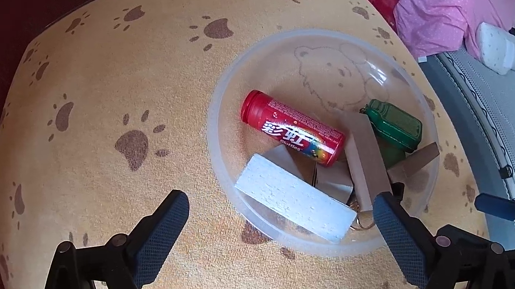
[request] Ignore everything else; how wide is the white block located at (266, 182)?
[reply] 1.1 in.
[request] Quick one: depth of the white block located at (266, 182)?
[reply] 6.1 in.
